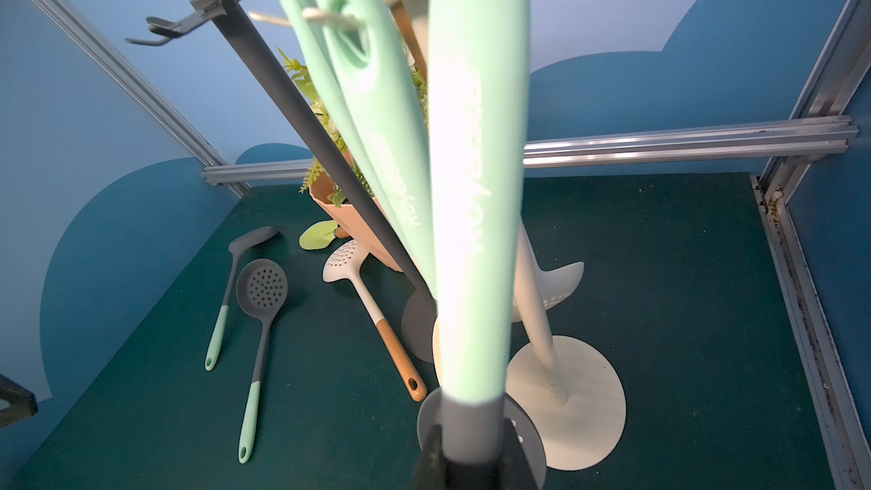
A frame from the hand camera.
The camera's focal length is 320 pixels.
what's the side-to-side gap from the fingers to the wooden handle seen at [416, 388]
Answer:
Taken left-right from the claw, the wooden handle seen at [416, 388] is located 2 inches to the left.
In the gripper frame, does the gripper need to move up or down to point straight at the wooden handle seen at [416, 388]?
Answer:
In the gripper's own frame, the vertical direction toward the wooden handle seen at [416, 388] is down.
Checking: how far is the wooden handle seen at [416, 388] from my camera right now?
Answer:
The camera is separated from the wooden handle seen at [416, 388] by 17 inches.
